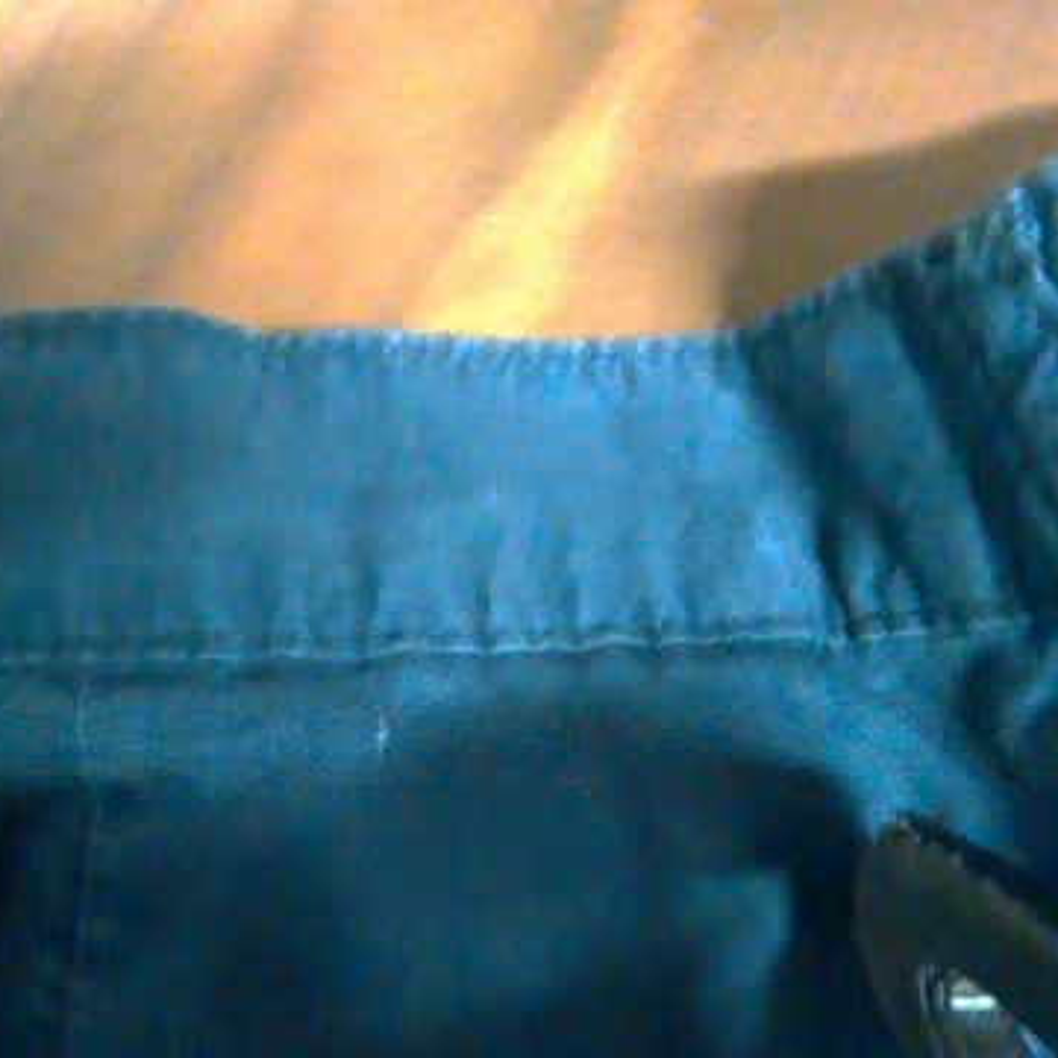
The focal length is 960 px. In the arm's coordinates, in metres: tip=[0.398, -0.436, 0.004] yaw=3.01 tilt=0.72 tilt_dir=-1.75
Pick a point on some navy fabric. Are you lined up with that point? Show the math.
Navy fabric: pixel (412, 665)
Going straight down, the gripper lands at: (399, 864)
Gap right in the image ≈ 0.001 m
Gap up in the image ≈ 0.021 m
Image right, in the arm's axes = (cos(yaw), sin(yaw)) = (cos(3.01), sin(3.01)) = (-0.991, 0.131)
Image up, in the arm's axes = (-sin(yaw), cos(yaw)) = (-0.131, -0.991)
Move = gap right × image right + gap up × image up = 0.001 × (-0.991, 0.131) + 0.021 × (-0.131, -0.991) = (-0.004, -0.021) m
Goal = tip + move = (0.398, -0.436) + (-0.004, -0.021) = (0.394, -0.457) m
Length of the move = √((-0.004)² + (-0.021)²) = 0.021 m
Lined up (within 0.02 m)? 0.021 ≥ 0.02, so no
